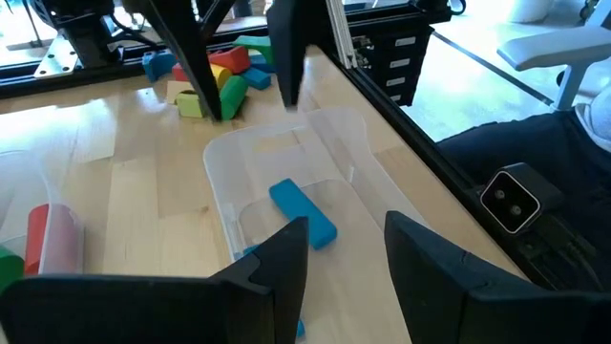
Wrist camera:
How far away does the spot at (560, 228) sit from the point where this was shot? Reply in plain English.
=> Maybe 233 millimetres.
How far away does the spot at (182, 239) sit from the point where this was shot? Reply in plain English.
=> Maybe 281 millimetres.
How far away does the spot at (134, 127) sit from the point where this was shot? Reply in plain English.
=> Maybe 395 millimetres.
